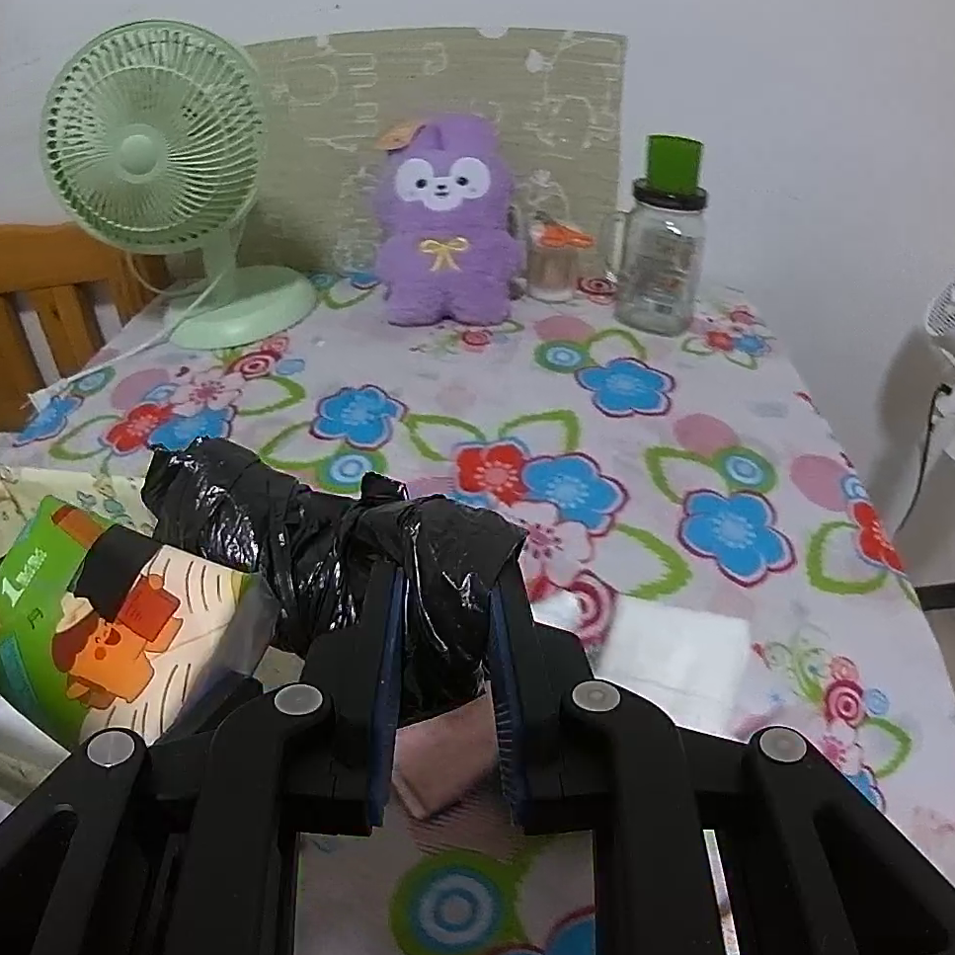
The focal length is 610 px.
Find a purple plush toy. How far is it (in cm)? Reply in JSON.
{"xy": [449, 257], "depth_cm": 56.4}
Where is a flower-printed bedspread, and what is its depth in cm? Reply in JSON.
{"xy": [680, 470], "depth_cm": 41.2}
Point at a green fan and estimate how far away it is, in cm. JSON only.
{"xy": [153, 131], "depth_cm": 41.4}
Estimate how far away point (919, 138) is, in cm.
52.0
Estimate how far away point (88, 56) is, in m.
0.38
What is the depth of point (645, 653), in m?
0.27
